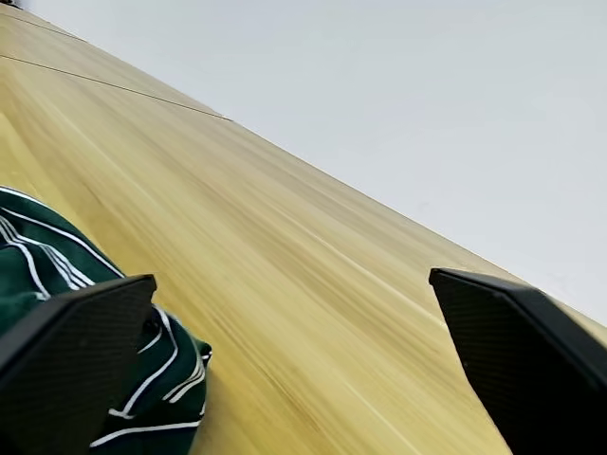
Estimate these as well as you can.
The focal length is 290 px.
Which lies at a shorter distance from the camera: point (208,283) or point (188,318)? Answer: point (188,318)
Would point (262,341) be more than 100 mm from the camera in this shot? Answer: yes
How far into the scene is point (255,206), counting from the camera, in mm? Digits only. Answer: 410
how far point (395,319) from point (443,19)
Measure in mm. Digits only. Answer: 537
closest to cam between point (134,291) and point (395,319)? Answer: point (134,291)
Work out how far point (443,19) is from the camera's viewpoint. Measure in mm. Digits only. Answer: 503
